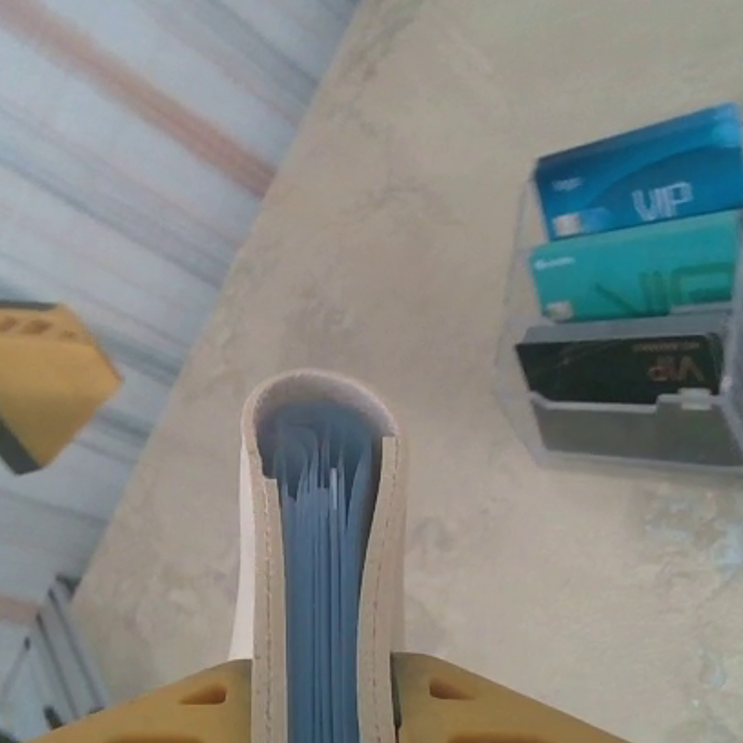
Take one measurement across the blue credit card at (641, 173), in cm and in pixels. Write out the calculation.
Real size ≈ 3.6 cm
Edges: (634, 129), (650, 222)
Apparent size = sqrt((650 - 634)^2 + (222 - 129)^2) = 94 px
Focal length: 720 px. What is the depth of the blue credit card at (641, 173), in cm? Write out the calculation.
Depth = focal length * real size / apparent size = 720 * 3.6 / 94 = 27.6 cm
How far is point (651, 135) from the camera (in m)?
0.272
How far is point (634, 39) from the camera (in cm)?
39.7
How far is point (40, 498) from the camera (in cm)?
73.7
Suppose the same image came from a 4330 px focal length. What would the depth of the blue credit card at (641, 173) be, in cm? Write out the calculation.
Depth = focal length * real size / apparent size = 4330 * 3.6 / 94 = 165.8 cm
